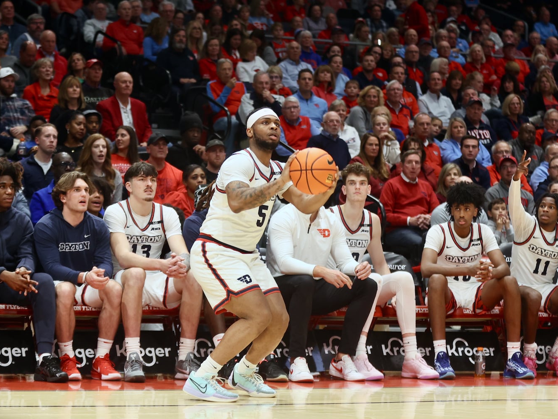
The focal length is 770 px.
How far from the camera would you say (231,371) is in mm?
6629

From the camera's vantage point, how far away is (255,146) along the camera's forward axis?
17.6ft

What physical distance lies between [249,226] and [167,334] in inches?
84.7

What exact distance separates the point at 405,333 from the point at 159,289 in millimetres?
2260

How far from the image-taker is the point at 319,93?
12.6 meters

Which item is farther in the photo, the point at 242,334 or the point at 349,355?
the point at 349,355

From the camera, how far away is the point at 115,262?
23.6ft

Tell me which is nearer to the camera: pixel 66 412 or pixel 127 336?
pixel 66 412

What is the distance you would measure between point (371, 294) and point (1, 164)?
3390mm

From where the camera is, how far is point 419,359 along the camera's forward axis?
6969 millimetres

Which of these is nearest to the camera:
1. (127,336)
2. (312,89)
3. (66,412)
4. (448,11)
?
(66,412)

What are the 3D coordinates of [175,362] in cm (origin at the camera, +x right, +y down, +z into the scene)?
(-93, 138, 692)

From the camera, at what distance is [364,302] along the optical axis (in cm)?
679

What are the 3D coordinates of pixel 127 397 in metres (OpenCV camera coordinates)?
(-1.04, 1.29, 5.28)

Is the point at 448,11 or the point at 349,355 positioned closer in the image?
the point at 349,355

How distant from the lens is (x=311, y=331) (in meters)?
7.22

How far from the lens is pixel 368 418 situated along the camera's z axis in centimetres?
441

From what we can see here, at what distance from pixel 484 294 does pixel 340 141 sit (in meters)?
3.91

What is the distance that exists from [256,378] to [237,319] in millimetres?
1538

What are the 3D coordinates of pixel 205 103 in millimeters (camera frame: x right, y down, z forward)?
(-1089, -1568, 11335)

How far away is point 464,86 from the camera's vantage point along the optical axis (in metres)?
14.2

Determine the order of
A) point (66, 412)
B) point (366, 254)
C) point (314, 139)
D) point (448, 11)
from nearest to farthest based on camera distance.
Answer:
point (66, 412) → point (366, 254) → point (314, 139) → point (448, 11)

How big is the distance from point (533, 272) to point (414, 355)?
179cm
